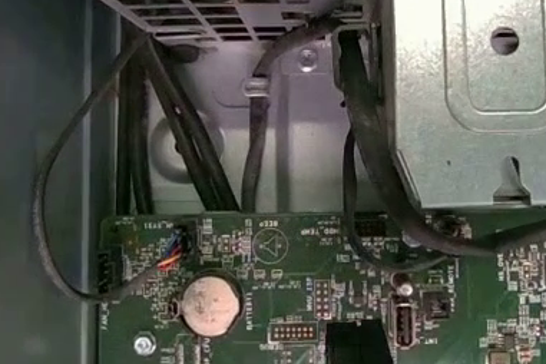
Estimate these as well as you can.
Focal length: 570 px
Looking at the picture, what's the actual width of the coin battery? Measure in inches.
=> 0.8
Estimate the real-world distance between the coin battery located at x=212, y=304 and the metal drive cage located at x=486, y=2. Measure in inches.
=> 5.3
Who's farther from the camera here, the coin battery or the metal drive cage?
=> coin battery
